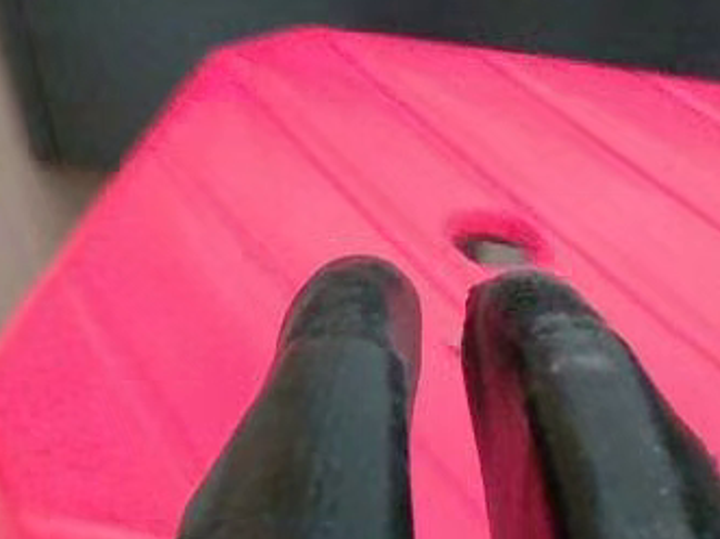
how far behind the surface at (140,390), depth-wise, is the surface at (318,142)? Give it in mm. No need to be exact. 96 mm
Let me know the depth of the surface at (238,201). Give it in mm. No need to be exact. 307 mm
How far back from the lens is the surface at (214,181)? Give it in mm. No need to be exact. 316 mm
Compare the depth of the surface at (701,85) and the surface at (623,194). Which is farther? the surface at (701,85)
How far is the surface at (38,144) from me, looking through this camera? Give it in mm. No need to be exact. 642 mm
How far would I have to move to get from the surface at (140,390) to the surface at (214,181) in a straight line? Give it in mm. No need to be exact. 99 mm
